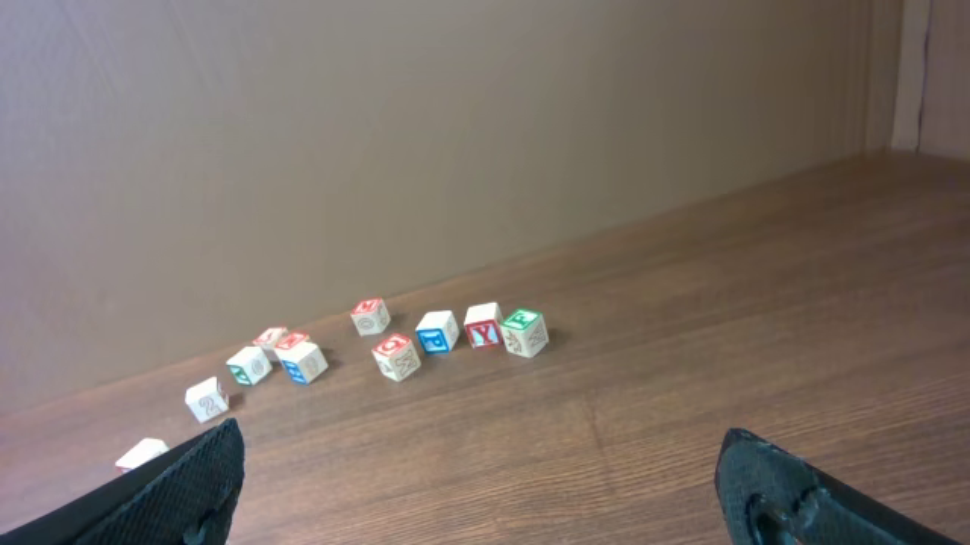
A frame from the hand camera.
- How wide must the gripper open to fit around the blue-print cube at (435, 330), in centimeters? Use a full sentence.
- The breadth of the blue-print cube at (435, 330) is about 4.0 cm.
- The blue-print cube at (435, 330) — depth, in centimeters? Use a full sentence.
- The z-distance from the camera to the blue-print cube at (435, 330) is 47.4 cm.
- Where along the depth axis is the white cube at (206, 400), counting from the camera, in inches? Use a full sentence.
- The white cube at (206, 400) is at a depth of 19.4 in.
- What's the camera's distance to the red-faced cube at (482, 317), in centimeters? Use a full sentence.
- Along the camera's viewing axis, the red-faced cube at (482, 317) is 46.3 cm out.
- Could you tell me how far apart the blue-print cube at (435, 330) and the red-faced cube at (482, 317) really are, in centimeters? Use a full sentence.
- The red-faced cube at (482, 317) lies at a distance from the blue-print cube at (435, 330) of about 4.9 cm.
